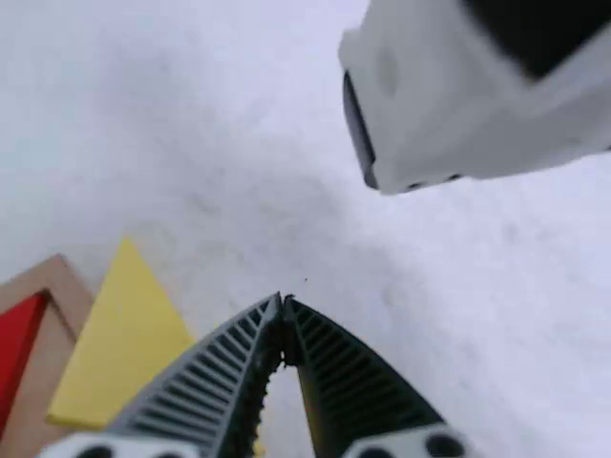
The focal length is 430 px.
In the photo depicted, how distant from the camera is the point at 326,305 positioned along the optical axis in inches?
7.20

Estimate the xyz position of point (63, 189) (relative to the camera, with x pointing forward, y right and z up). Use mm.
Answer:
(191, -107, 19)

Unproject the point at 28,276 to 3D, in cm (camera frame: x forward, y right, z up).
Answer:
(17.2, -11.0, -1.7)

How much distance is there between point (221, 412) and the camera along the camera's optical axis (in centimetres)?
8.4

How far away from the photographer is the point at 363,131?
9.5 cm

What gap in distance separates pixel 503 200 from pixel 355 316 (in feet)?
0.315

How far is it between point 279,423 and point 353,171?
0.117 m

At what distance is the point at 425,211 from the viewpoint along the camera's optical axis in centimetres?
20.5

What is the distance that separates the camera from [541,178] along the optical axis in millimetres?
219

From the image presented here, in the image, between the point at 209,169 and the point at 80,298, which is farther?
the point at 209,169

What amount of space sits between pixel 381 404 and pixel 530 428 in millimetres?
122

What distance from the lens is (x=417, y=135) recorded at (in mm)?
75

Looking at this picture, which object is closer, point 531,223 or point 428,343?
point 428,343

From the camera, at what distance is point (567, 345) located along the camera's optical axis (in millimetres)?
187

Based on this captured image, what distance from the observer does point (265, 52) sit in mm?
232

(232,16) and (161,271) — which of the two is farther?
(232,16)

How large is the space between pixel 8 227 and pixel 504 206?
8.80 inches

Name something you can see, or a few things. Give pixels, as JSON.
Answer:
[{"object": "yellow triangle", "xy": [122, 344]}]
